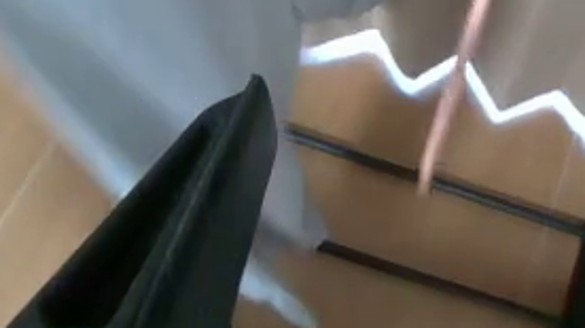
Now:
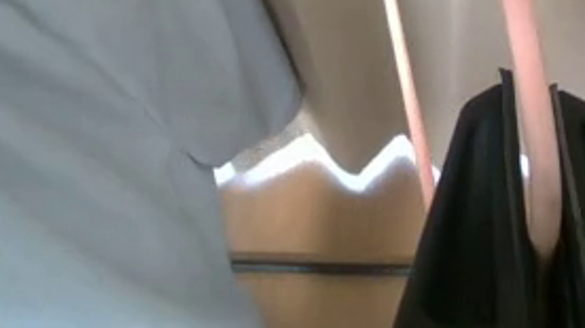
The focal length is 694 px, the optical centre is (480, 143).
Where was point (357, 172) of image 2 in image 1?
[412, 77]
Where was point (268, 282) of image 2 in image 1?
[304, 155]
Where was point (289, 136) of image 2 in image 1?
[359, 26]
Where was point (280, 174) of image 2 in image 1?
[342, 59]
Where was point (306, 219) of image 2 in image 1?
[354, 107]
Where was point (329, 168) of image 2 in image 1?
[388, 66]
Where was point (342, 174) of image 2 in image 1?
[398, 75]
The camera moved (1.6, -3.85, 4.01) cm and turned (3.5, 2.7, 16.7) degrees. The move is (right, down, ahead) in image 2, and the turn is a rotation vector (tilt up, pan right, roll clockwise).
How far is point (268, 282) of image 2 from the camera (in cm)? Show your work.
Same point in image 1: (304, 155)
Lens distortion: small
Corrected for the turn = (304, 155) rotated by (-3.5, -2.7, -16.7) degrees = (286, 253)
Parallax in y = 253 − 282 = -29 px
Pixels from centre = 253 − 143 = 110 px
Depth = (focal length × move down − pixels from centre × move ahead) ÷ parallax = (694 × (-3.85) − 110 × 4.01) ÷ (-29) = (-2671.9 − 441.1) ÷ (-29) = -3113 ÷ (-29) = 107.3 cm
